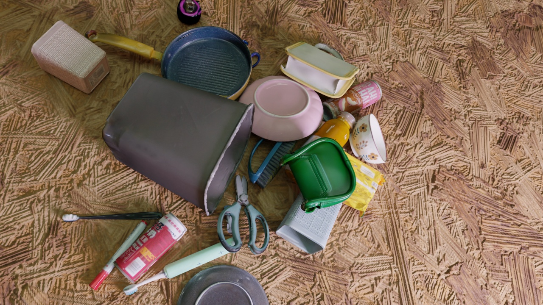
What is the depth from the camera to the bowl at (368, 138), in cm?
87.4
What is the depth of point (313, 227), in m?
0.744
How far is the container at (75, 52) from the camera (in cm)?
79.9
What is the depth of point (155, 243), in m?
0.698
